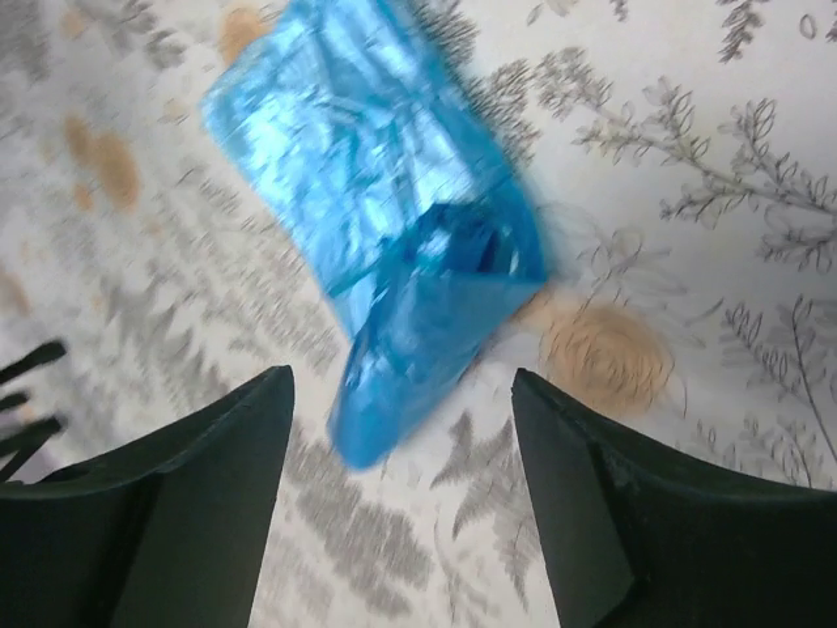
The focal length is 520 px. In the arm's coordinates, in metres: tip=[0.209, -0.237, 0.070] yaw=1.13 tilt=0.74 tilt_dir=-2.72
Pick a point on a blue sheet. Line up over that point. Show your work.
Blue sheet: pixel (341, 114)
Going straight down, the gripper lands at: (454, 343)
Error right in the picture ≈ -0.059 m
Error up in the picture ≈ 0.069 m
Picture right, in the arm's axes = (cos(yaw), sin(yaw)) = (cos(1.13), sin(1.13)) = (0.427, 0.904)
Picture up, in the arm's axes = (-sin(yaw), cos(yaw)) = (-0.904, 0.427)
Move = error right × picture right + error up × picture up = -0.059 × (0.427, 0.904) + 0.069 × (-0.904, 0.427) = (-0.088, -0.024) m
Goal = tip + move = (0.209, -0.237) + (-0.088, -0.024) = (0.121, -0.261) m
Length of the move = √((-0.088)² + (-0.024)²) = 0.091 m
Lined up before the move (within 0.02 m)? 0.091 ≥ 0.02, so no
